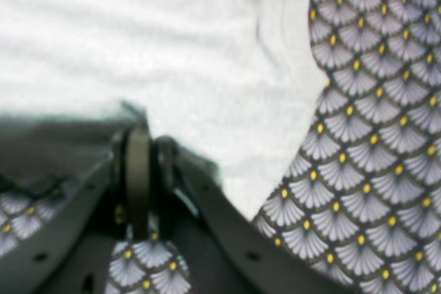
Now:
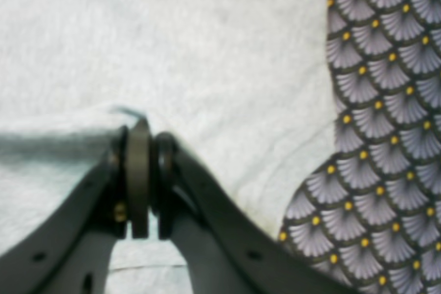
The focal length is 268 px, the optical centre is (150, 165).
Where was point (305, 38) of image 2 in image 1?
out of view
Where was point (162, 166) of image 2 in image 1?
on the gripper
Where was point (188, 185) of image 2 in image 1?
on the gripper
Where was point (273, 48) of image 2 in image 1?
out of view
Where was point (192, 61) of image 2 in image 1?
out of view
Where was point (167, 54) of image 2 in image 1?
out of view
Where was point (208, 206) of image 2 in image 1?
on the gripper
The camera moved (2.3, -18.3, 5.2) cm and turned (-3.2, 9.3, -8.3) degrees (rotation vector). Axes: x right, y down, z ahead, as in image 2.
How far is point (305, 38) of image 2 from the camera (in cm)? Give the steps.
Same point in image 1: out of view, so can't triangulate
Estimated depth: about 20.3 cm
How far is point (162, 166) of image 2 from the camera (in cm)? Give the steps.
Same point in image 1: it moves with the camera, so can't triangulate
Estimated depth: about 9.3 cm
